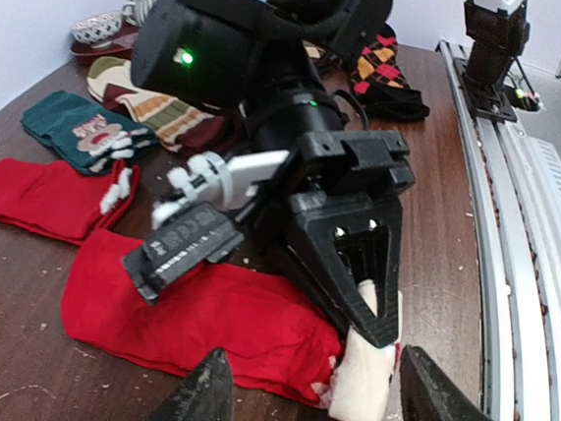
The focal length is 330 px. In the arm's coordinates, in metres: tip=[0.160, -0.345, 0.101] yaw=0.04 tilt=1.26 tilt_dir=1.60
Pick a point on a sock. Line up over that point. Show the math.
Sock: at (278, 341)
Where the gripper would land: (312, 407)
Error right in the image ≈ -0.018 m
Error up in the image ≈ 0.033 m
Image right, in the arm's axes = (cos(yaw), sin(yaw)) = (cos(0.04), sin(0.04)) = (0.999, 0.040)
Image up, in the arm's axes = (-sin(yaw), cos(yaw)) = (-0.040, 0.999)
Move = error right * image right + error up * image up = -0.018 * (0.999, 0.040) + 0.033 * (-0.040, 0.999) = (-0.019, 0.032) m
Goal = tip + move = (0.160, -0.345) + (-0.019, 0.032) = (0.141, -0.313) m
Length of the move = sqrt((-0.019)^2 + 0.032^2) = 0.037 m
Lined up already (within 0.02 m)? 0.037 >= 0.02, so no
